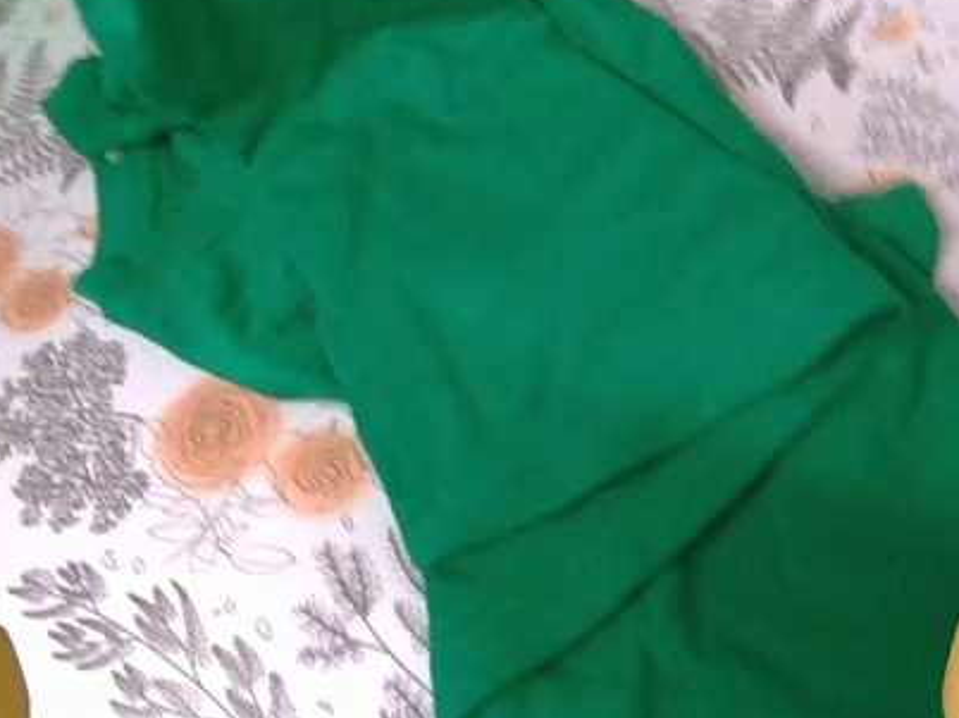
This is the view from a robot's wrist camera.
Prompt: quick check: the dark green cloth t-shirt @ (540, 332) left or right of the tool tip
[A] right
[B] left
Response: [A]

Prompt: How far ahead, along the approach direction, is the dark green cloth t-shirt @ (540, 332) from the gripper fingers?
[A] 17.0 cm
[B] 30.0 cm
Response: [A]

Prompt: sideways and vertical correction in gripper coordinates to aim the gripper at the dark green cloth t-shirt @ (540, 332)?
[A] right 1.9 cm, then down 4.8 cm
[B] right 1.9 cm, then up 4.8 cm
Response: [A]

